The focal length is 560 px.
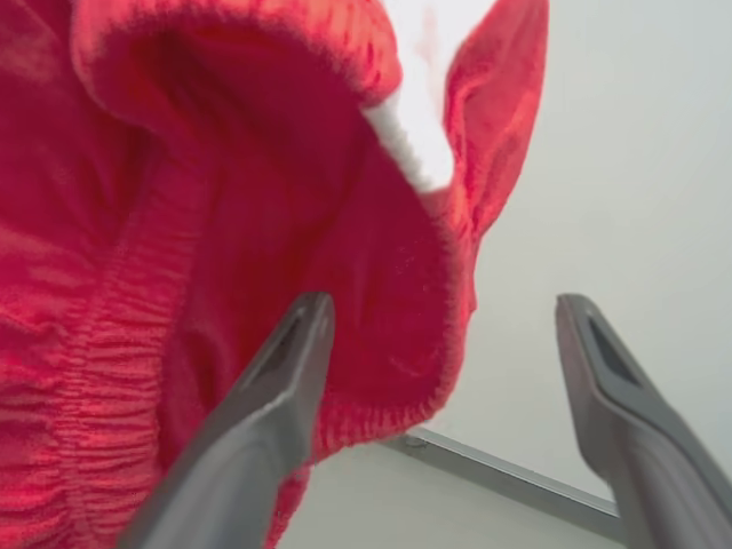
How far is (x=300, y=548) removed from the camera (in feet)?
2.329

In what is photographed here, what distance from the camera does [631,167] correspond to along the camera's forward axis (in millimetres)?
554

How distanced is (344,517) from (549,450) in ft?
0.929

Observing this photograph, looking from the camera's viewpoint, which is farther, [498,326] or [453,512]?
[453,512]

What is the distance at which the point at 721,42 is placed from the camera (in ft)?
1.571

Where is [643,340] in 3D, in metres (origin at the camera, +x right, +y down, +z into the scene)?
(0.310, 0.074, 0.604)

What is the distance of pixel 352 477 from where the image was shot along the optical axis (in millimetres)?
818

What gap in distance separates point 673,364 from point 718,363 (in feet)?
0.152

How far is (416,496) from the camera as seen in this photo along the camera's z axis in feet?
2.594

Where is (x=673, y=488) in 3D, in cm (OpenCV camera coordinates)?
(3.7, 2.6, 6.5)

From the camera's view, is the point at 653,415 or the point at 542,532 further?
the point at 542,532

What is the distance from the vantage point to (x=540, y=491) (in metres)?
0.789

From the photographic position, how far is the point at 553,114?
0.572m

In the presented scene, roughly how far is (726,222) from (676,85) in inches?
5.74

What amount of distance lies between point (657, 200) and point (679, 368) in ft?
0.636

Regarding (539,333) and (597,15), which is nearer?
(597,15)

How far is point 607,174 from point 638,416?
552 millimetres

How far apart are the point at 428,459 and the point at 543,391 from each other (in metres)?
0.249

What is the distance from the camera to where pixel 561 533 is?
29.11 inches

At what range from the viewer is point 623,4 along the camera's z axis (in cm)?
50.5

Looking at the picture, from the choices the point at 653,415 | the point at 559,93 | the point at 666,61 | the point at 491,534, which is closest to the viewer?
the point at 653,415

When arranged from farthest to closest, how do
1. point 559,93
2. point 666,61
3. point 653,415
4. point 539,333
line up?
1. point 539,333
2. point 559,93
3. point 666,61
4. point 653,415

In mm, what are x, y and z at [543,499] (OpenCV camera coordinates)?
(252, 319, 781)
